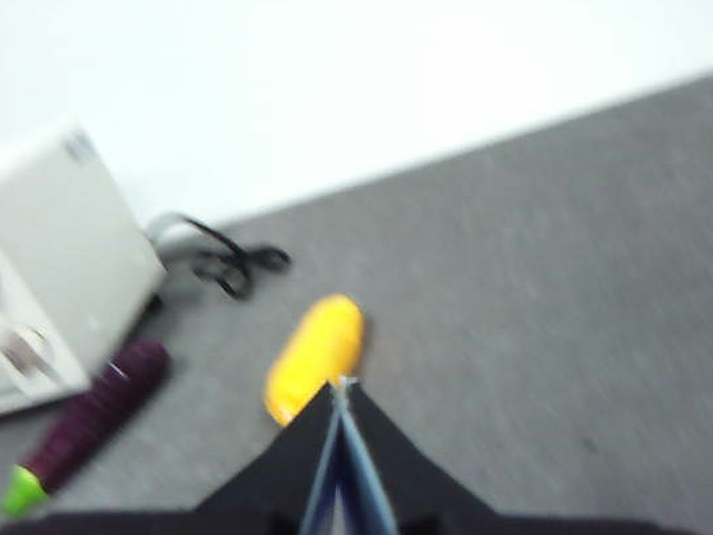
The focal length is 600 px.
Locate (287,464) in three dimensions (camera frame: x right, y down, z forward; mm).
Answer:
(-10, 30, 90)

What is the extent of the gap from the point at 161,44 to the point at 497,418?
616 mm

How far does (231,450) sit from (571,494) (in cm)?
22.4

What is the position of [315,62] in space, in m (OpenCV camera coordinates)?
(-0.051, -0.252, 0.744)

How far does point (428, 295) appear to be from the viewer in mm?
504

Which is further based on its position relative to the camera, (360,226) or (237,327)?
(360,226)

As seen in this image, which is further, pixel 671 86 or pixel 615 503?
pixel 671 86

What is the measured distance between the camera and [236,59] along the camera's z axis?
744 mm

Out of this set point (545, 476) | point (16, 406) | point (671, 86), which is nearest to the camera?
point (545, 476)

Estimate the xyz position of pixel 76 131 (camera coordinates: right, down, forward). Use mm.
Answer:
(-269, -131, 579)

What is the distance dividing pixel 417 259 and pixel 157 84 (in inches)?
16.86

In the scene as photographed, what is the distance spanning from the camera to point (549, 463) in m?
0.317

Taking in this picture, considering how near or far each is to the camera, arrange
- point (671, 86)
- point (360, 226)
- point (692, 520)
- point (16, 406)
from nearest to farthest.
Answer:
point (692, 520) → point (16, 406) → point (360, 226) → point (671, 86)

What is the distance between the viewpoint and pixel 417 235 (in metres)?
0.614

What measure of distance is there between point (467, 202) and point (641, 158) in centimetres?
17.1

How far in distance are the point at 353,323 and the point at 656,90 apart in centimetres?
53.4

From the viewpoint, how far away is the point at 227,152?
805mm

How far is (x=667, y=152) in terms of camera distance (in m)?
0.591

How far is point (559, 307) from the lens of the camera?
0.431 meters

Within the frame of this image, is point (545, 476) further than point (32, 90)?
No

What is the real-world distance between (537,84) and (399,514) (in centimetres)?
75.0

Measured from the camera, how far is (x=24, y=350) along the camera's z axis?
476 mm

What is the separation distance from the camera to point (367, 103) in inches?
30.19
